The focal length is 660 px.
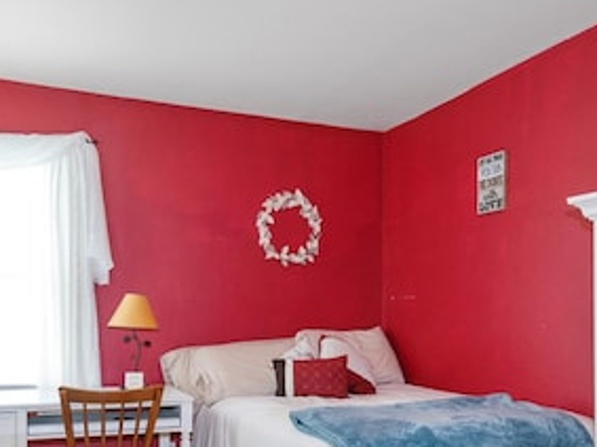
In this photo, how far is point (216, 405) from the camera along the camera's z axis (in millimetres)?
3358

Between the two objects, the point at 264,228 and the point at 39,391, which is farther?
the point at 264,228

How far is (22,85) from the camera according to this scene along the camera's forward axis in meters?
3.70

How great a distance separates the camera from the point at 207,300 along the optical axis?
4021 mm

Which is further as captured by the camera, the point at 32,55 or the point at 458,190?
the point at 458,190

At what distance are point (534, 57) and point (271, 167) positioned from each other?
65.2 inches

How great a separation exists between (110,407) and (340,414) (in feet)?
3.93

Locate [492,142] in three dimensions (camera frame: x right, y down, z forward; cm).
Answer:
(104, -42, 371)

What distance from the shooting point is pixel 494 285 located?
358 centimetres

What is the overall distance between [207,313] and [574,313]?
6.77 feet

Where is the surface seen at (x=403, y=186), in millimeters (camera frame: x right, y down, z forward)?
(687, -223, 4459)

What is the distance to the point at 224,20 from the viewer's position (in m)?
2.98

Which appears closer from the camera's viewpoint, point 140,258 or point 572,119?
point 572,119

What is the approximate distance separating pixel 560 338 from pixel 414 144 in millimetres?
1705

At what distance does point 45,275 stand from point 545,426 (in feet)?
8.57

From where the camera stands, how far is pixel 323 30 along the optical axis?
123 inches

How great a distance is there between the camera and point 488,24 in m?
3.11

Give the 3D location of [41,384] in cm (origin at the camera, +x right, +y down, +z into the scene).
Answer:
(-141, 88, 343)

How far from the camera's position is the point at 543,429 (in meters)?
2.47

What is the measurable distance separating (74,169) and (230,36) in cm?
118

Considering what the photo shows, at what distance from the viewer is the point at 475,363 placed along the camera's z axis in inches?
144
